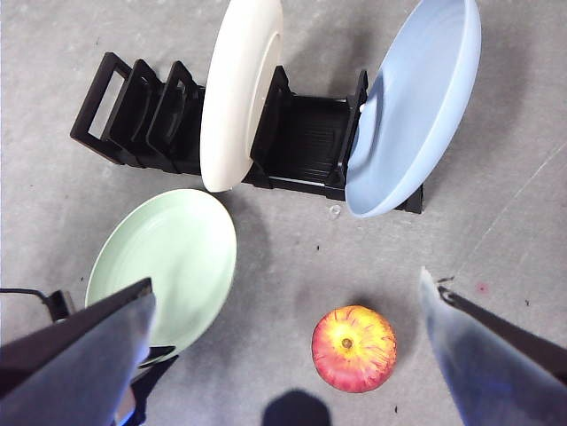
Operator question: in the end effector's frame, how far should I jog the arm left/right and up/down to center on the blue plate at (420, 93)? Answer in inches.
It's 4.5in right and 1.7in up.

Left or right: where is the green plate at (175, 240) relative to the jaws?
From what I can see, left.

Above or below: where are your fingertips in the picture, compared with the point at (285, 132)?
In the picture, the fingertips are below the point at (285, 132).

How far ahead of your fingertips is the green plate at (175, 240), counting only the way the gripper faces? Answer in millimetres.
Estimated 312mm.

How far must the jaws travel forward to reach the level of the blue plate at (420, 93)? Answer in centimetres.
Estimated 24.6cm.

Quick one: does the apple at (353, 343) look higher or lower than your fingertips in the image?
The apple at (353, 343) is lower in the image.

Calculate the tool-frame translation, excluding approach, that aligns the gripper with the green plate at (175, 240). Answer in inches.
It's 5.3in left and 5.1in down.

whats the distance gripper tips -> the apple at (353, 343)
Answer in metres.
0.216m in a straight line.

